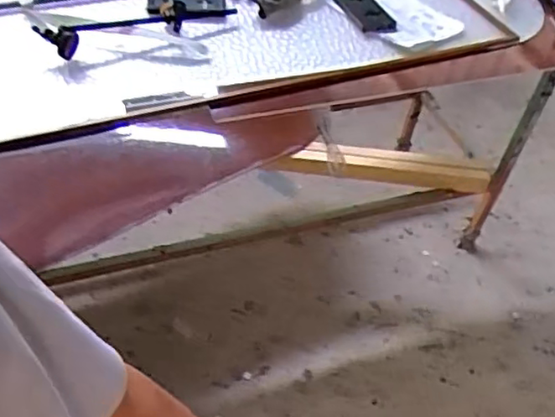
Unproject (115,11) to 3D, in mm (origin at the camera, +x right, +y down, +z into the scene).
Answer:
(-360, -437, 1399)

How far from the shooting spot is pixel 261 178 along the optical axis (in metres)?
2.154

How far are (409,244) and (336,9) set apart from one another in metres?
0.882

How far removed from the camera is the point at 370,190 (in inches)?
84.22

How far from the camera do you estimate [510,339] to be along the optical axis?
1890 millimetres

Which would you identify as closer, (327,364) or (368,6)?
(368,6)

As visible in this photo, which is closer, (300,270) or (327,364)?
(327,364)

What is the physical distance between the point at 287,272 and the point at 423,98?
0.779 metres

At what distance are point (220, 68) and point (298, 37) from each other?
8.72 inches

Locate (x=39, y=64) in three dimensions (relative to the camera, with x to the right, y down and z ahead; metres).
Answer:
(-0.471, -0.286, 1.242)

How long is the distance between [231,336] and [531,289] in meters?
0.951

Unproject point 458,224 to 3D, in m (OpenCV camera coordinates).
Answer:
(0.607, 0.054, 2.143)

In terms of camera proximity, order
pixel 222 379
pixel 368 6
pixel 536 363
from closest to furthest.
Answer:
pixel 368 6 < pixel 222 379 < pixel 536 363

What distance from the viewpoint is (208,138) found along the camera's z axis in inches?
89.71

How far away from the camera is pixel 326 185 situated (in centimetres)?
217.4

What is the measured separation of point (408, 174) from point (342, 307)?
0.439 meters

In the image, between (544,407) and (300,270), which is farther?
(300,270)

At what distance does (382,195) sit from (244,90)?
0.886m

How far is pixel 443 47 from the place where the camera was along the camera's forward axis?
56.34 inches

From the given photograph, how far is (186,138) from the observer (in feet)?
7.631

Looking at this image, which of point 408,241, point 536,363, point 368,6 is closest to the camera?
point 368,6

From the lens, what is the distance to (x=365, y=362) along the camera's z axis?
1.759m

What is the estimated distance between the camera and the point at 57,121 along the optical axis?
1.290 meters
